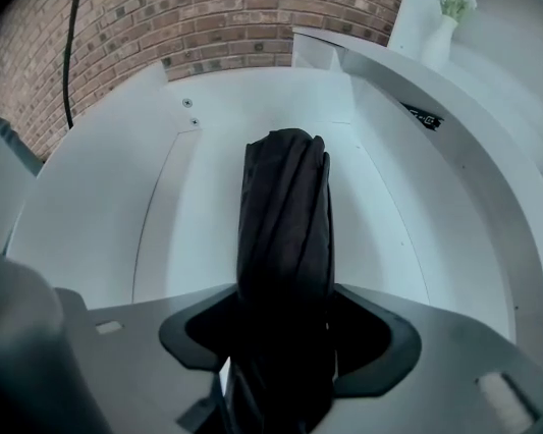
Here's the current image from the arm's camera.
closest between pixel [317, 72] and pixel [283, 123] = pixel [317, 72]
lens-to-pixel [208, 90] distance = 167 millimeters
distance from camera to pixel [343, 172] = 154 millimeters
nearest to cam (pixel [224, 247]|pixel [330, 90]) = pixel [224, 247]
camera-to-pixel [199, 179] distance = 170 millimeters
estimated 3D distance, pixel [283, 123] to pixel [224, 247] = 185 millimeters
